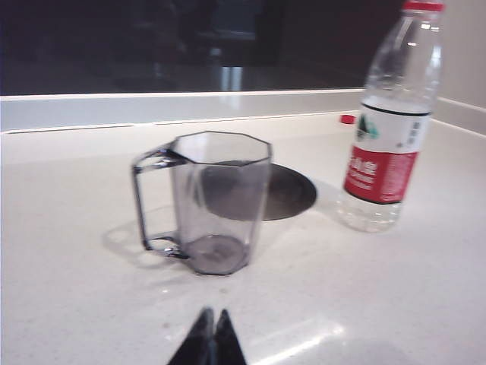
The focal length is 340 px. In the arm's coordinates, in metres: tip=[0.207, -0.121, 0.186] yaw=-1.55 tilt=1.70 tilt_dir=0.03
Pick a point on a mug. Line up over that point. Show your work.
Mug: pixel (220, 169)
Spot straight below the gripper: below the picture
Offset right in the picture ≈ -0.013 m
Offset up in the picture ≈ 0.152 m
Picture right, in the arm's axes = (cos(yaw), sin(yaw)) = (cos(-1.55), sin(-1.55)) = (0.021, -1.000)
Picture up, in the arm's axes = (-sin(yaw), cos(yaw)) = (1.000, 0.021)
Move = offset right · picture right + offset up · picture up = -0.013 · (0.021, -1.000) + 0.152 · (1.000, 0.021) = (0.152, 0.016) m
Goal = tip + move = (0.207, -0.121) + (0.152, 0.016) = (0.359, -0.105) m
Length of the move = √(0.152² + 0.016²) = 0.153 m
Lined up before moving (within 0.02 m)? 0.153 ≥ 0.02, so no
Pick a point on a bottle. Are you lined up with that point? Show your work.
Bottle: pixel (402, 83)
Spot straight below the gripper: below the picture
Offset right in the picture ≈ 0.138 m
Offset up in the picture ≈ 0.238 m
Picture right, in the arm's axes = (cos(yaw), sin(yaw)) = (cos(-1.55), sin(-1.55)) = (0.021, -1.000)
Picture up, in the arm's axes = (-sin(yaw), cos(yaw)) = (1.000, 0.021)
Move = offset right · picture right + offset up · picture up = 0.138 · (0.021, -1.000) + 0.238 · (1.000, 0.021) = (0.241, -0.133) m
Goal = tip + move = (0.207, -0.121) + (0.241, -0.133) = (0.448, -0.254) m
Length of the move = √(0.241² + (-0.133)²) = 0.275 m
Lined up (within 0.02 m)? 0.275 ≥ 0.02, so no
